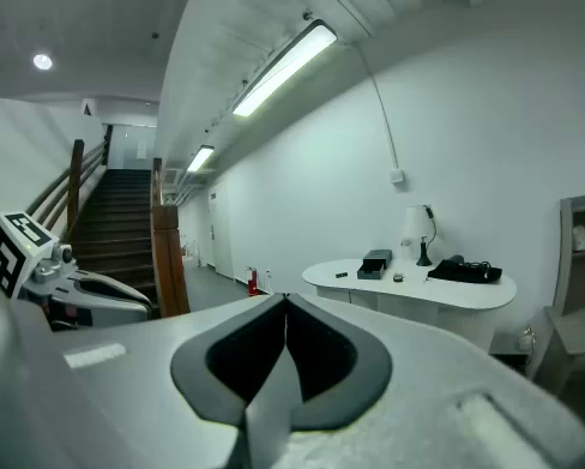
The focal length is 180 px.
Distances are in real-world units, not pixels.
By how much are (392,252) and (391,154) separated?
0.722m

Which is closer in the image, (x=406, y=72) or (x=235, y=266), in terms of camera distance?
(x=406, y=72)

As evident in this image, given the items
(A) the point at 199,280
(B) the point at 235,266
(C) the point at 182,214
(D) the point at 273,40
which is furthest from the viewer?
(C) the point at 182,214

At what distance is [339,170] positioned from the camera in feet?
4.888

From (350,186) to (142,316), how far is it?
59.66 inches

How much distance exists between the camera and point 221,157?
349.0 cm

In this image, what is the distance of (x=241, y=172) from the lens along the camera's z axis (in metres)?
2.839

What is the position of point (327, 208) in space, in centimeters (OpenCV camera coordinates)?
(32.9, -24.0, 164.6)

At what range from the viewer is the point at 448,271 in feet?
2.603

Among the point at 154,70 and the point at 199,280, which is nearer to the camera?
the point at 154,70

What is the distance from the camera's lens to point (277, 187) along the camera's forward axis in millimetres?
2169

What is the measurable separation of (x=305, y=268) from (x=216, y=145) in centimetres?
277.1

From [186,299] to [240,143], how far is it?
262.8 centimetres

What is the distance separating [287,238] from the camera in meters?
2.146

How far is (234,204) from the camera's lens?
10.290 feet

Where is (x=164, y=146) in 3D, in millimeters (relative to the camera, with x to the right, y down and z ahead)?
(-1922, -1248, 2149)

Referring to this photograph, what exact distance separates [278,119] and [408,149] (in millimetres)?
1628

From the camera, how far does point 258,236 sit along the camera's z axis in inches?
103.56

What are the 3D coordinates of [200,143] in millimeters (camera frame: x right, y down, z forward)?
(-1639, -1575, 2726)

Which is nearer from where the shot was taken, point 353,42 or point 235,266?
point 353,42

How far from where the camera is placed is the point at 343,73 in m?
1.235

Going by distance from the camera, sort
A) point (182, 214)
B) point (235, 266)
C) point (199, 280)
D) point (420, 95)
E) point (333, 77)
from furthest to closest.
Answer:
point (182, 214) → point (199, 280) → point (235, 266) → point (333, 77) → point (420, 95)

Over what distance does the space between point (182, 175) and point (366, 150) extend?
13.472 ft
